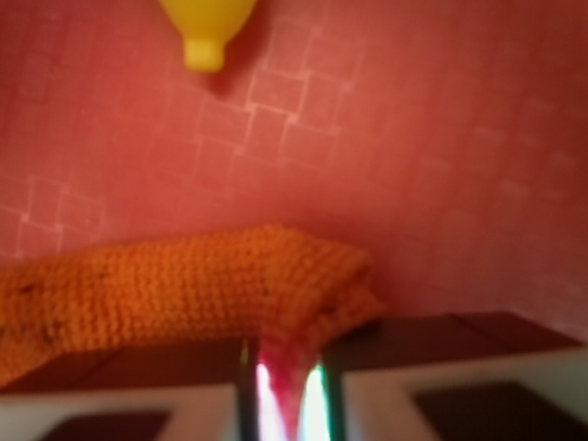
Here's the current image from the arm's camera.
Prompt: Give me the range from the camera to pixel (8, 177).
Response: Approximately 7.8 cm

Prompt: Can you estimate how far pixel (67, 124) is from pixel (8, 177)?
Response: Approximately 1.9 cm

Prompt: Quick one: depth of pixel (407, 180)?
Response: Approximately 7.8 cm

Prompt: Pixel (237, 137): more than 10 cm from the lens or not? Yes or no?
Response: No

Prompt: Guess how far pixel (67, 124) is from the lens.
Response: Approximately 7.7 cm

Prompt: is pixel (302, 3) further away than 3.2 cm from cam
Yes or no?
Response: Yes

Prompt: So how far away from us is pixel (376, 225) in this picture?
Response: Approximately 7.9 cm

